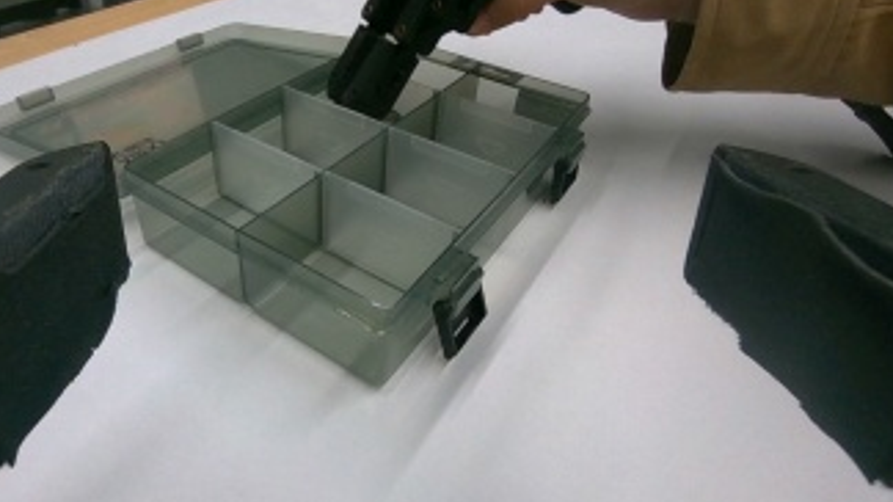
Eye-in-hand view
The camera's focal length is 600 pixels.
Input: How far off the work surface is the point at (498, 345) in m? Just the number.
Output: 0.000
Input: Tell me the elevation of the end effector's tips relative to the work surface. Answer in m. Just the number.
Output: 0.111
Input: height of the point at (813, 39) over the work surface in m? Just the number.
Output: 0.084
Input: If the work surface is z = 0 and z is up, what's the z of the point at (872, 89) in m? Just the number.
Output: 0.061
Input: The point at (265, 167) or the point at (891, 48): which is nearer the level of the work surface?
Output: point at (265, 167)
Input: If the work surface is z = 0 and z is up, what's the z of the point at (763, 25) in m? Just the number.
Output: 0.088
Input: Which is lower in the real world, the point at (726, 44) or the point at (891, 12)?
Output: point at (726, 44)
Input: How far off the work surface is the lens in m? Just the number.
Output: 0.176
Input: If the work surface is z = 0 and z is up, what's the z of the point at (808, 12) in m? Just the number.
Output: 0.097
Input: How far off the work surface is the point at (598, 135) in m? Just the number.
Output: 0.000
